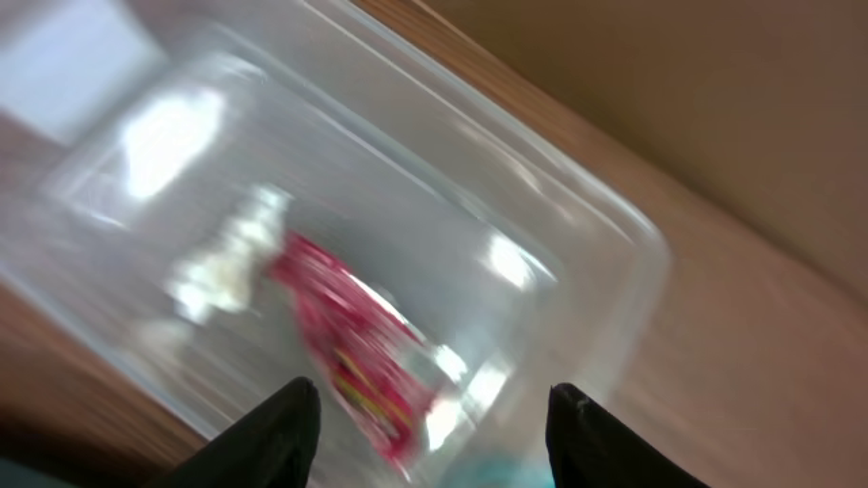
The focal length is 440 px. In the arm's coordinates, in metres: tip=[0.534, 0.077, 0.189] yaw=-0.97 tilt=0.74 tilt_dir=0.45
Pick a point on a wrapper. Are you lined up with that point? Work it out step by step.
Wrapper: pixel (346, 346)
Where the gripper would land if lowered straight down: (391, 381)
Error right in the image ≈ -0.028 m
Error up in the image ≈ 0.019 m
Image right, in the arm's axes = (cos(yaw), sin(yaw)) = (cos(-0.97), sin(-0.97)) = (0.565, -0.825)
Image up, in the arm's axes = (-sin(yaw), cos(yaw)) = (0.825, 0.565)
Move = error right · image right + error up · image up = -0.028 · (0.565, -0.825) + 0.019 · (0.825, 0.565) = (0.000, 0.034) m
New position = tip + move = (0.534, 0.077) + (0.000, 0.034) = (0.534, 0.111) m
Distance to move = √(0.000² + 0.034²) = 0.034 m
Lined up (within 0.02 m)? 0.034 ≥ 0.02, so no
